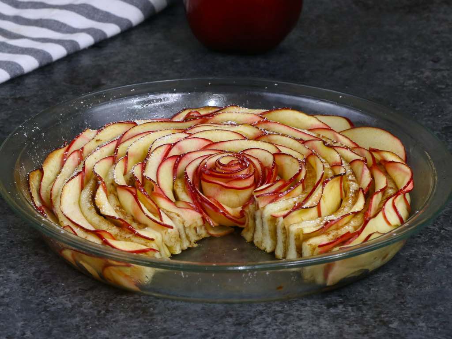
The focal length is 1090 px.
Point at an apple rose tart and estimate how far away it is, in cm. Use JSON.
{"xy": [226, 182], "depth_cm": 60.5}
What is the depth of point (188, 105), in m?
0.72
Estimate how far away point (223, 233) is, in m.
0.60
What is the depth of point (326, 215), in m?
0.59
